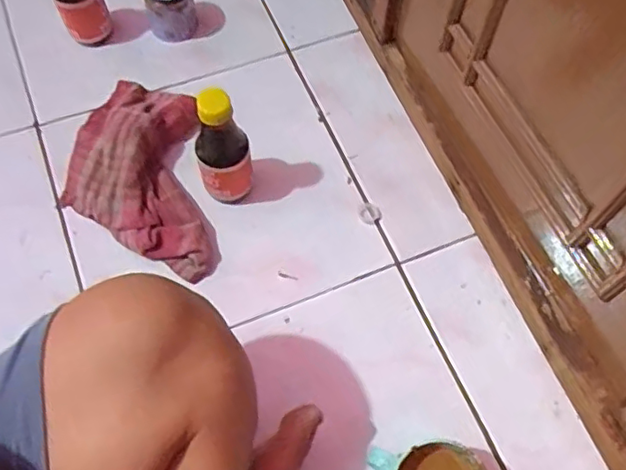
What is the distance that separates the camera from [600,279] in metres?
0.497

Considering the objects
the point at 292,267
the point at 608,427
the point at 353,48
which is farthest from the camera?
the point at 353,48

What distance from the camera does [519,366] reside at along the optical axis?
0.584 m

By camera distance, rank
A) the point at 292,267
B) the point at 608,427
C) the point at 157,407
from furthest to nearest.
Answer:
the point at 292,267, the point at 608,427, the point at 157,407

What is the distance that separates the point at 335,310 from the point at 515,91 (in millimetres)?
277

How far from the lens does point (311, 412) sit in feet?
1.556

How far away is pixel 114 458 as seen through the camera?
1.149ft

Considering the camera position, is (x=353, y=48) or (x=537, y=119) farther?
(x=353, y=48)

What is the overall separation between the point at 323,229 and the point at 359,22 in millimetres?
289

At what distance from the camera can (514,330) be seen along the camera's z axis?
1.954ft

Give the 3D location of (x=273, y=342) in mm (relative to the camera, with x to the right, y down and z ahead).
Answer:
(-38, 103, 584)

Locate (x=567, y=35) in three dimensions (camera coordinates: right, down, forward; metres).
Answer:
(0.233, -0.183, 0.559)

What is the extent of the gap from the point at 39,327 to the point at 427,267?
377mm

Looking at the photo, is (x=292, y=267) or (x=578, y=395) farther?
(x=292, y=267)

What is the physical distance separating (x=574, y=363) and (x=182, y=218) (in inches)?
15.96

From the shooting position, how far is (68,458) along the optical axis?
352mm

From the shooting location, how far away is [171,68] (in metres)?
0.904

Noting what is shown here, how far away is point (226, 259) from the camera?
646 millimetres

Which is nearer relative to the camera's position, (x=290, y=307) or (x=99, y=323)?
(x=99, y=323)

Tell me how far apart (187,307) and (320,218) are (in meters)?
0.280

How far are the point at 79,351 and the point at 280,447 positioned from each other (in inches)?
6.73

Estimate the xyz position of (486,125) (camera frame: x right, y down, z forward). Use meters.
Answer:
(0.168, -0.106, 0.592)

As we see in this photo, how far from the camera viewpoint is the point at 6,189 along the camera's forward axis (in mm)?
700
